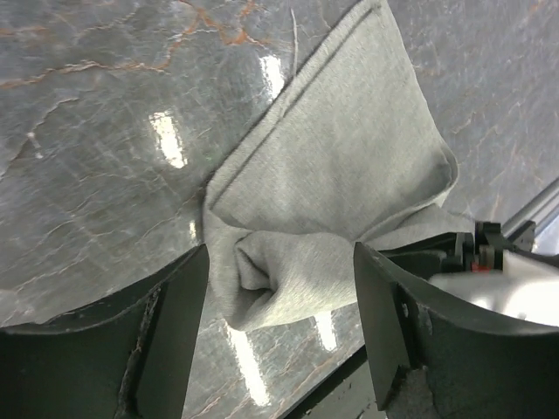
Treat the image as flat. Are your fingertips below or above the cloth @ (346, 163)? below
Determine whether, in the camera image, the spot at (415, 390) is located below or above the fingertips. below
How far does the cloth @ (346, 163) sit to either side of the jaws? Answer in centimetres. right by 5.0
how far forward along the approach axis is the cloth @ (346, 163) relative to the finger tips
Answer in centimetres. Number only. 11.9
